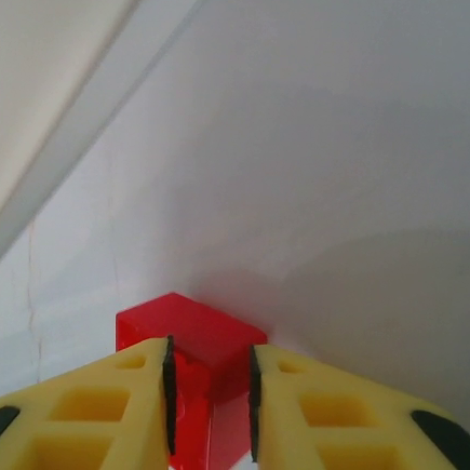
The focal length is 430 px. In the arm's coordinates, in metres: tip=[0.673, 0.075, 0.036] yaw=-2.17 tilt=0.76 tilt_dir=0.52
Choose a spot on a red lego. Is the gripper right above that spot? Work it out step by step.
Red lego: at (189, 330)
Going straight down, the gripper lands at: (214, 362)
Offset right in the picture ~ -0.010 m
Offset up in the picture ~ 0.003 m
Picture right, in the arm's axes = (cos(yaw), sin(yaw)) = (cos(-2.17), sin(-2.17)) = (-0.564, -0.826)
Picture up, in the arm's axes = (-sin(yaw), cos(yaw)) = (0.826, -0.564)
Move = offset right * picture right + offset up * picture up = -0.010 * (-0.564, -0.826) + 0.003 * (0.826, -0.564) = (0.008, 0.007) m
New position = tip + move = (0.673, 0.075) + (0.008, 0.007) = (0.681, 0.082) m
Distance to move = sqrt(0.008**2 + 0.007**2) = 0.011 m
Lined up (within 0.02 m)? 0.011 < 0.02, so yes
